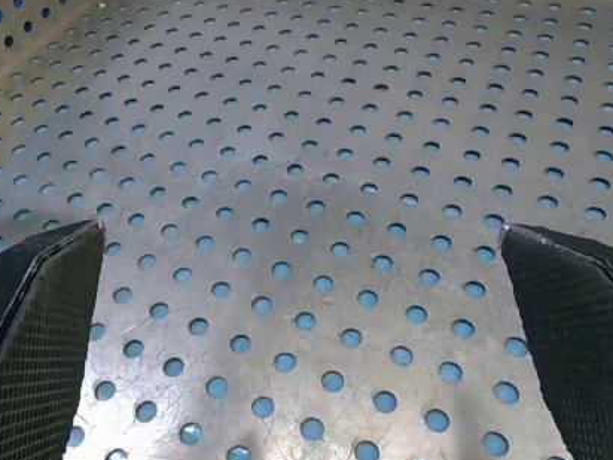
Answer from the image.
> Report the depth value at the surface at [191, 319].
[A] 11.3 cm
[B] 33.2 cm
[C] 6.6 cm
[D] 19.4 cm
[D]
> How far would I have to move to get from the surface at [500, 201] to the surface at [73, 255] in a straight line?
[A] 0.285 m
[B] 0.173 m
[B]
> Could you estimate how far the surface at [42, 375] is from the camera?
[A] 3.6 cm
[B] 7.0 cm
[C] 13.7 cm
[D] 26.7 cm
[B]
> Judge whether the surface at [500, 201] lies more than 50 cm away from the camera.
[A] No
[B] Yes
[A]
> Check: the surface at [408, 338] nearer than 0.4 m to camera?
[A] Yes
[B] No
[A]
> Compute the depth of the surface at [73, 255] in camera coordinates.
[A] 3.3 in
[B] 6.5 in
[A]
